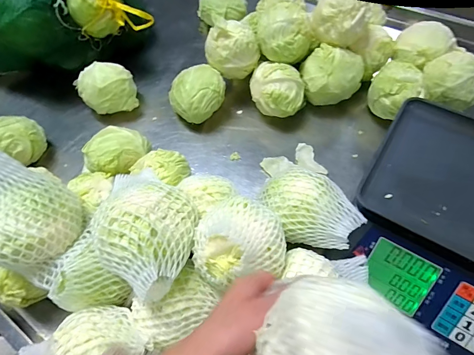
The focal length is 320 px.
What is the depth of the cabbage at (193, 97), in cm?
69.8
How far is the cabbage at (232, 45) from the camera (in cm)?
67.1
